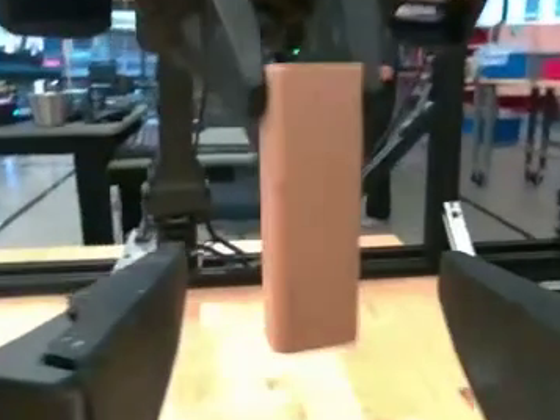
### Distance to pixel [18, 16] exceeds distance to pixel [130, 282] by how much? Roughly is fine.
0.09 m

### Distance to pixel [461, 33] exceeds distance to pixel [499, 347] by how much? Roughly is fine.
0.12 m

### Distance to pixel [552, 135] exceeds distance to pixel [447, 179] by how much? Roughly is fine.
3.46 m

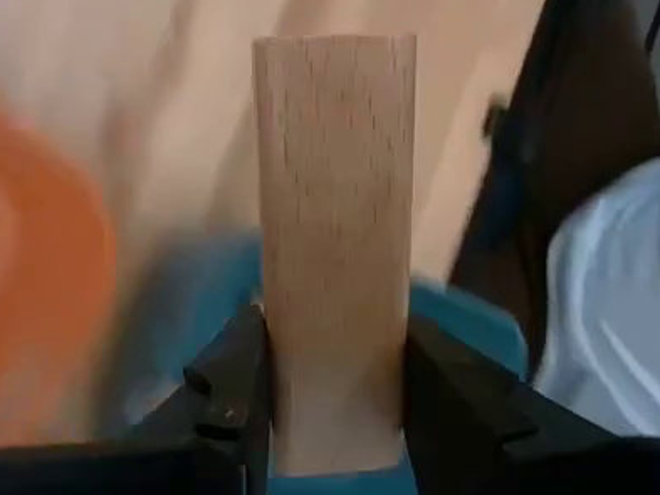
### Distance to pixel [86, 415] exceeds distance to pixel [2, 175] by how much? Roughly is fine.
0.04 m

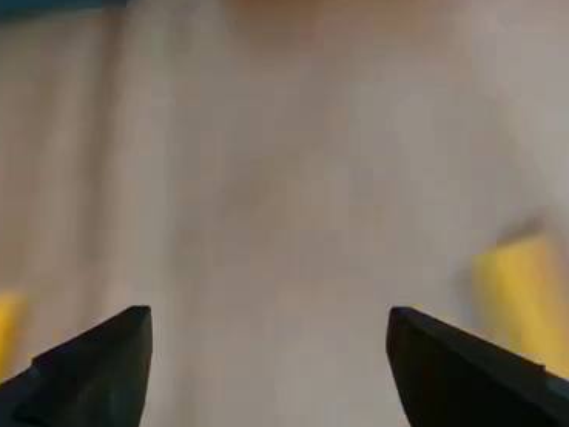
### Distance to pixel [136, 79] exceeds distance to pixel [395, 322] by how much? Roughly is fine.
0.23 m

